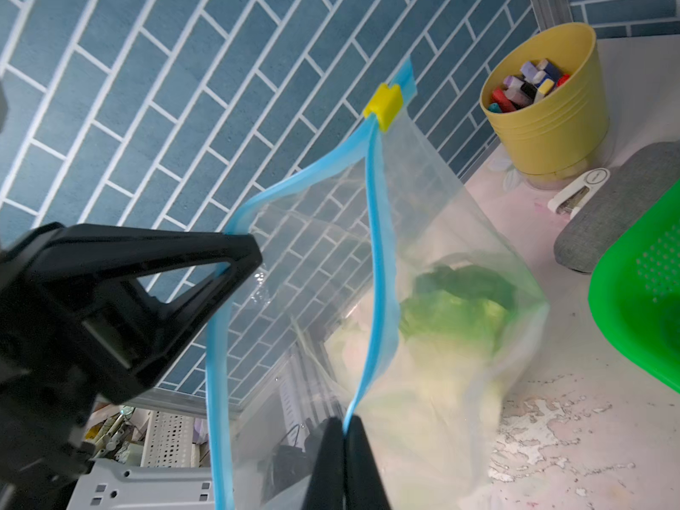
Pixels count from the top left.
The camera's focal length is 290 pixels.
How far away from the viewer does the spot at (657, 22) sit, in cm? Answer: 42.2cm
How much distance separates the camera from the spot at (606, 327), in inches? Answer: 9.5in
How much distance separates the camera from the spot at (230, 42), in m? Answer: 0.391m
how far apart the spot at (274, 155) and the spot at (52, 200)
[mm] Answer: 319mm
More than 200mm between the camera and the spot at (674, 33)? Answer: yes
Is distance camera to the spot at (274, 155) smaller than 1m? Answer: yes
